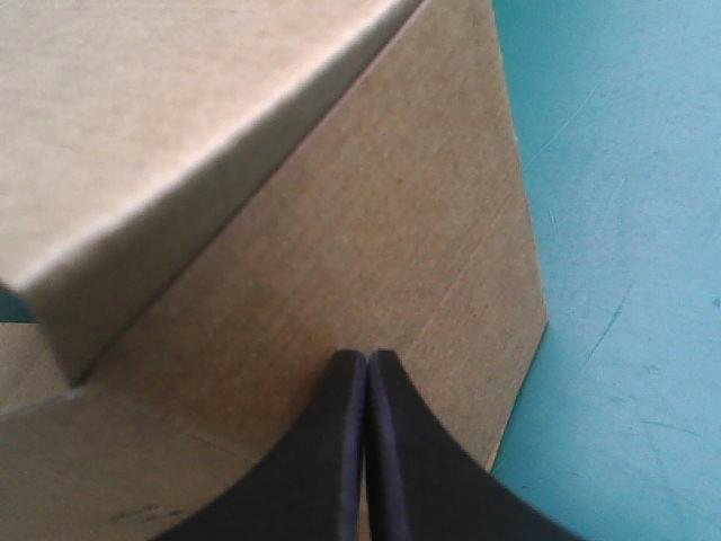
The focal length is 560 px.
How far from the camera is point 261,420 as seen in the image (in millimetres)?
105

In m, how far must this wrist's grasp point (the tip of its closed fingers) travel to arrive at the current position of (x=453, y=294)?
0.045

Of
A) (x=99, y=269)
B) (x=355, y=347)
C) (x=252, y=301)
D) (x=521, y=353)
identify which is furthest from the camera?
(x=521, y=353)

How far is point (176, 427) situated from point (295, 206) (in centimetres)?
4.0

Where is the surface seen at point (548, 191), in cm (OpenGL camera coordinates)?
(9.3, 2.6, -27.4)

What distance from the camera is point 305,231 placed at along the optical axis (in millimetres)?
97

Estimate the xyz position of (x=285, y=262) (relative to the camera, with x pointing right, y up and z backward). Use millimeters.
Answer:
(-13, -3, -96)

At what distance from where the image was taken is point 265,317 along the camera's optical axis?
0.316ft

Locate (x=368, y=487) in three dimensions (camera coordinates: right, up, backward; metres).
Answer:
(0.002, -0.046, -0.107)

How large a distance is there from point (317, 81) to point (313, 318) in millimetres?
45

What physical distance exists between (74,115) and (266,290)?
0.133 ft

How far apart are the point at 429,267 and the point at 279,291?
5.2cm

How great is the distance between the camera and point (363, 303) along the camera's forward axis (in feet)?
0.393

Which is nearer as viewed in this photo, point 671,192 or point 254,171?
point 254,171

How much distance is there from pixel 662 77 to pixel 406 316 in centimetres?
21.9

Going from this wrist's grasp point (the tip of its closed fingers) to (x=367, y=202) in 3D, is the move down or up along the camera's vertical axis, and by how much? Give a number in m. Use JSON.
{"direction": "up", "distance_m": 0.040}

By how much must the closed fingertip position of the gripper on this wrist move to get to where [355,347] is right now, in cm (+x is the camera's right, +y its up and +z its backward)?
(-0.2, 0.9, -0.1)

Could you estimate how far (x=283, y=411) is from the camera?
0.358 ft

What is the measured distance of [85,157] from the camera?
0.258ft

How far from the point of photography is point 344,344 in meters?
0.119

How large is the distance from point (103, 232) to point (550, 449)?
20.9 cm

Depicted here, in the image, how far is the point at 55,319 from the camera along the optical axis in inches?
2.61

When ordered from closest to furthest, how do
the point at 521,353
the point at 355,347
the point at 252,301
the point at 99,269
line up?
the point at 99,269 < the point at 252,301 < the point at 355,347 < the point at 521,353

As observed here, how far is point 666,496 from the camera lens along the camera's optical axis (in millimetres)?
205

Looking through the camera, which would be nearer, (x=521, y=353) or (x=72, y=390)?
(x=72, y=390)

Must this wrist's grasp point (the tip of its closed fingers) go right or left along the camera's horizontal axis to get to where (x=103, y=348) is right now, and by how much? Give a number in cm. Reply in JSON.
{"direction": "left", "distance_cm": 3.5}

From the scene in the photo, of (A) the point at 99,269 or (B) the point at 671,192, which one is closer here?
(A) the point at 99,269
